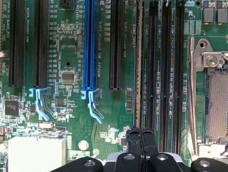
the motherboard at (65,47) range from camera (cm): 19.9
camera depth of point (182,30) (cm): 18.5
point (27,104) camera range (cm): 20.6
point (86,151) camera range (cm): 20.3
point (160,57) z distance from camera (cm): 19.0
